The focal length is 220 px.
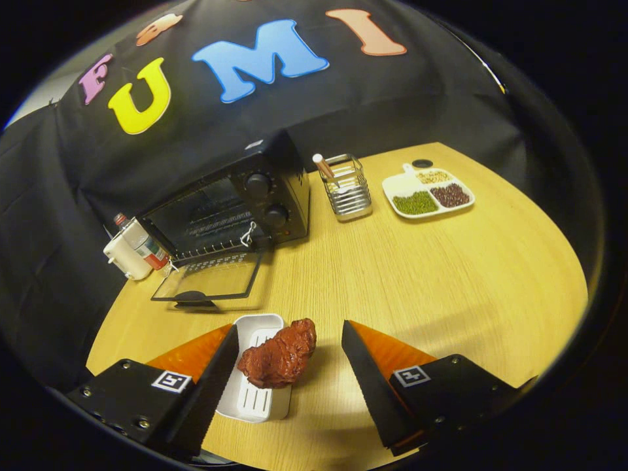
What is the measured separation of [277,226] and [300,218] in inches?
1.66

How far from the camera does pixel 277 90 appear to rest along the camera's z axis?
444 mm

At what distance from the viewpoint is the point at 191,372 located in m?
0.07

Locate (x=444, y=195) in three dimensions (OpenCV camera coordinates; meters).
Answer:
(0.230, -0.079, 0.311)

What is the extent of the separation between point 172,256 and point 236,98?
1.707ft

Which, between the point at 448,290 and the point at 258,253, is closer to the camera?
the point at 448,290

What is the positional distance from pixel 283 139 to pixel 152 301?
54.3 cm

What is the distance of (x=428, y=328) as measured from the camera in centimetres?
18.2

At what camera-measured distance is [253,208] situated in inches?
12.66

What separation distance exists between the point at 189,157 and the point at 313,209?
1.608 ft

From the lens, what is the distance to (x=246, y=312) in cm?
28.8

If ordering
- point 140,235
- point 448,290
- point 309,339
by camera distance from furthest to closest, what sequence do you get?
point 140,235 → point 448,290 → point 309,339

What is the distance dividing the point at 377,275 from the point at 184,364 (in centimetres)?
24.5

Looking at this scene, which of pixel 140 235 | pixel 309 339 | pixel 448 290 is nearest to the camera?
pixel 309 339

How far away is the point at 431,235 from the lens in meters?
0.28

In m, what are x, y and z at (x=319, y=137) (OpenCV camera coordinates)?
(0.024, -0.313, 0.540)

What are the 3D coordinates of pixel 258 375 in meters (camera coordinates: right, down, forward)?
(-0.038, 0.124, 0.126)

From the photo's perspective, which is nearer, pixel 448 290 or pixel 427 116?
pixel 448 290

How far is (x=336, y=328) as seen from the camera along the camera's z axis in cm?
22.5

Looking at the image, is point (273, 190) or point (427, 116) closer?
point (273, 190)

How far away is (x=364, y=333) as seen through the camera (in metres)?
0.12

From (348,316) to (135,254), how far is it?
0.62 meters

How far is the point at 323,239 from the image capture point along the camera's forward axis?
371mm
